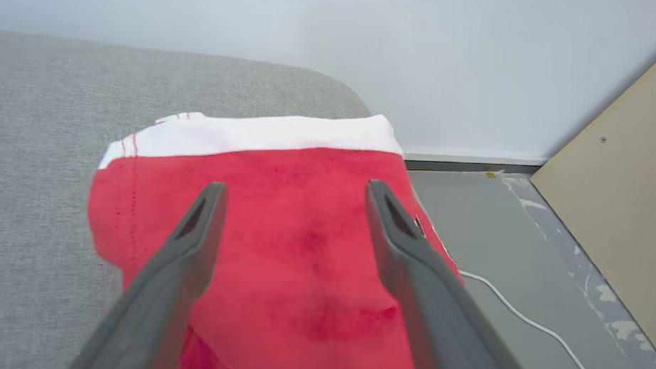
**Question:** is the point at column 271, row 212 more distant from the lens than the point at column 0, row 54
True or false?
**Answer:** False.

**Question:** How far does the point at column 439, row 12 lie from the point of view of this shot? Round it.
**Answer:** Roughly 56 centimeters.

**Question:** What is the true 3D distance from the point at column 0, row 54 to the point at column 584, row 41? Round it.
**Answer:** Roughly 88 centimeters.

